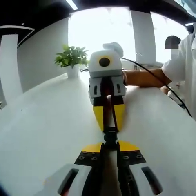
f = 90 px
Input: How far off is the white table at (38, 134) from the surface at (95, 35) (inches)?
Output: 92.6 inches
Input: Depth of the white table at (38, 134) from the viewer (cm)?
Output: 15.5 centimetres
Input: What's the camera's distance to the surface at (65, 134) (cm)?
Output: 15.5 centimetres
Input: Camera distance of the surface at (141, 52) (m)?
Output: 1.762 metres
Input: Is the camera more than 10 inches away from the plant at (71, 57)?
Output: yes
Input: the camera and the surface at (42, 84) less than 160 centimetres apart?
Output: yes
